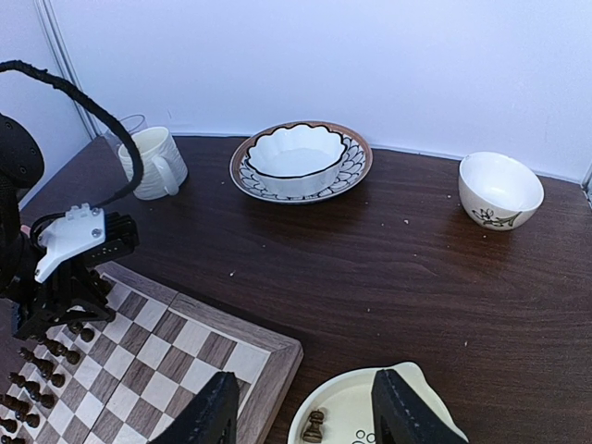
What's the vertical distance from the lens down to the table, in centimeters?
28.7 centimeters
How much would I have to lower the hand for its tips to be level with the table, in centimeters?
18.4 centimeters
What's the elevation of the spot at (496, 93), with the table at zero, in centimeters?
11.6 centimeters
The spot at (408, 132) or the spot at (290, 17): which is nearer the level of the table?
The spot at (408, 132)
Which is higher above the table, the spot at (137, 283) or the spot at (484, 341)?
The spot at (137, 283)
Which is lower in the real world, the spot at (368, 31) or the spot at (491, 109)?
The spot at (491, 109)
